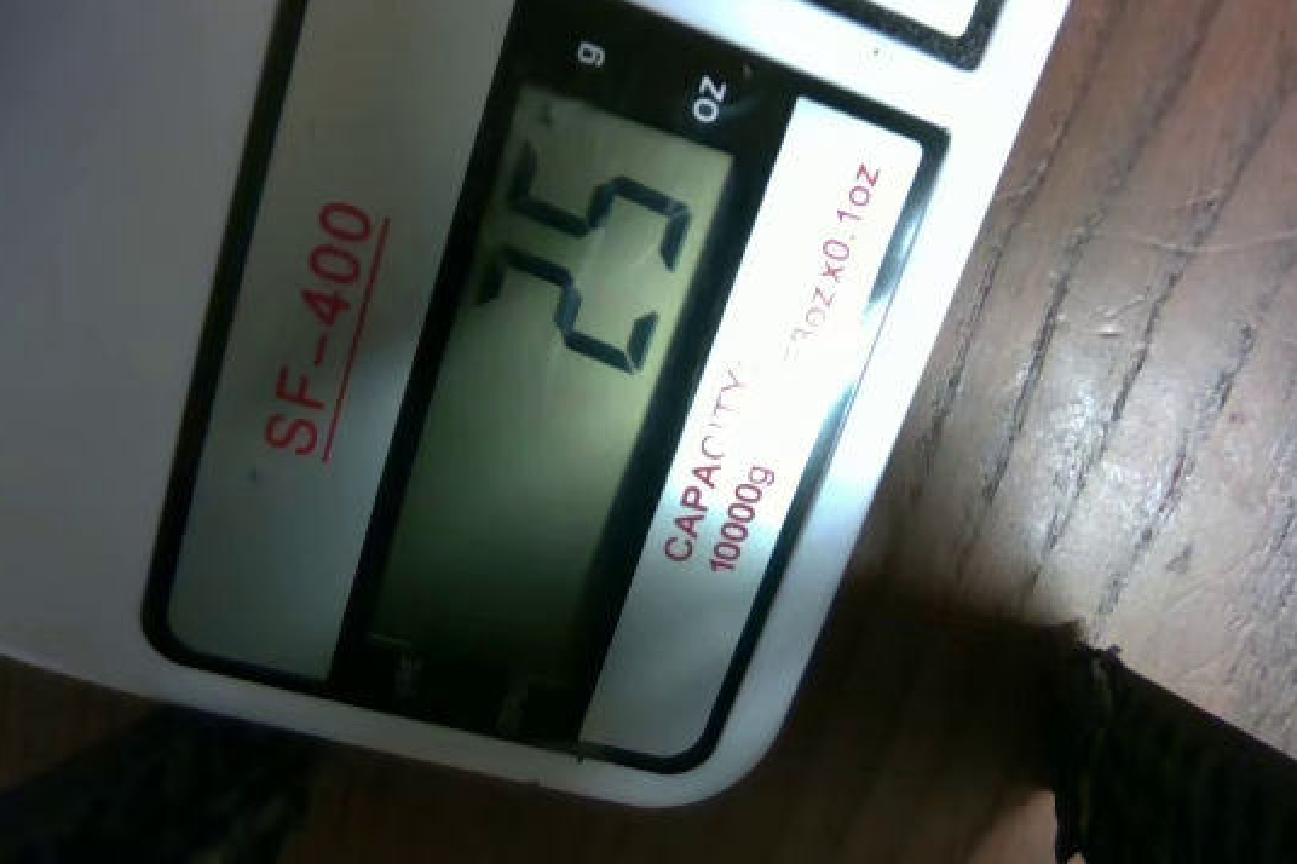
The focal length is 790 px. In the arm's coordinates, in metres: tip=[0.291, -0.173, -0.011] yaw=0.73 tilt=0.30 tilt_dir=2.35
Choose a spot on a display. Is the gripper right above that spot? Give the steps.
Display: pixel (603, 194)
Where the gripper would land: (678, 707)
Gap right in the image: about -0.006 m
Gap up in the image: about 0.058 m
Image right, in the arm's axes = (cos(yaw), sin(yaw)) = (cos(0.73), sin(0.73)) = (0.745, 0.667)
Image up, in the arm's axes = (-sin(yaw), cos(yaw)) = (-0.667, 0.745)
Move = gap right * image right + gap up * image up = -0.006 * (0.745, 0.667) + 0.058 * (-0.667, 0.745) = (-0.043, 0.039) m
Goal = tip + move = (0.291, -0.173) + (-0.043, 0.039) = (0.248, -0.134) m
Distance to move = sqrt((-0.043)^2 + 0.039^2) = 0.058 m
Lined up (within 0.02 m)? 0.058 >= 0.02, so no
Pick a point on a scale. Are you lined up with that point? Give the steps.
Scale: pixel (436, 286)
Where the gripper would land: (678, 707)
Gap right in the image: about -0.021 m
Gap up in the image: about 0.050 m
Image right, in the arm's axes = (cos(yaw), sin(yaw)) = (cos(0.73), sin(0.73)) = (0.745, 0.667)
Image up, in the arm's axes = (-sin(yaw), cos(yaw)) = (-0.667, 0.745)
Move = gap right * image right + gap up * image up = -0.021 * (0.745, 0.667) + 0.050 * (-0.667, 0.745) = (-0.049, 0.023) m
Goal = tip + move = (0.291, -0.173) + (-0.049, 0.023) = (0.242, -0.150) m
Distance to move = sqrt((-0.049)^2 + 0.023^2) = 0.054 m
Lined up (within 0.02 m)? 0.054 >= 0.02, so no
